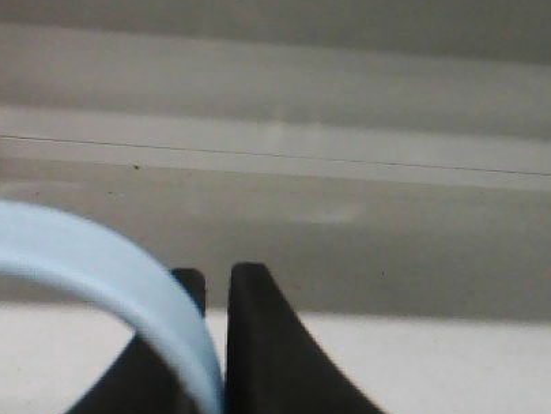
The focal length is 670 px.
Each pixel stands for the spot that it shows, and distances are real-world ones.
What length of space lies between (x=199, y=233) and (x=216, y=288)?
98 mm

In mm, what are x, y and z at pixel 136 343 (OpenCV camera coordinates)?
(-18, 18, 88)

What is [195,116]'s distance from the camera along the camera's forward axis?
0.605m

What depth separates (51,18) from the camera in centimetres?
54.0

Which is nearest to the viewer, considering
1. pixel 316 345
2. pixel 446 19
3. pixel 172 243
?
pixel 316 345

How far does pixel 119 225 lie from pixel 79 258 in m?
0.432

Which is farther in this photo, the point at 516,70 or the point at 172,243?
the point at 516,70

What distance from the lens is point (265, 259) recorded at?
51.0cm

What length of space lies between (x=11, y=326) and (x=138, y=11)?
10.93 inches

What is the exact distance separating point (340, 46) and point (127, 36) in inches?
7.34

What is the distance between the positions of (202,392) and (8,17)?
0.532m

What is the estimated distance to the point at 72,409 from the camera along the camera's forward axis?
2.84 inches

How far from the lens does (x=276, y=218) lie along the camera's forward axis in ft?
1.838

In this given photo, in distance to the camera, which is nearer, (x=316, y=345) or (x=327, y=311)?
(x=316, y=345)

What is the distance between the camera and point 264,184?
610 millimetres

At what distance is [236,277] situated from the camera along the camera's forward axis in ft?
0.373

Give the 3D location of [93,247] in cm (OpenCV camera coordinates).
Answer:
(-2.6, 0.6, 9.4)

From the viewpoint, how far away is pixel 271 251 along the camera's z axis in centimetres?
52.0

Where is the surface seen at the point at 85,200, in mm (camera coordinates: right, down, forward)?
(-155, -5, 537)

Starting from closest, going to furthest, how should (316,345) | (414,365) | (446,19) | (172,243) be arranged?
(316,345) < (414,365) < (172,243) < (446,19)

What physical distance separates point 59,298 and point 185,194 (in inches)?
6.58

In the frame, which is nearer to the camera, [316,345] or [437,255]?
[316,345]

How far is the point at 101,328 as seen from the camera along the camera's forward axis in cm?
42.0
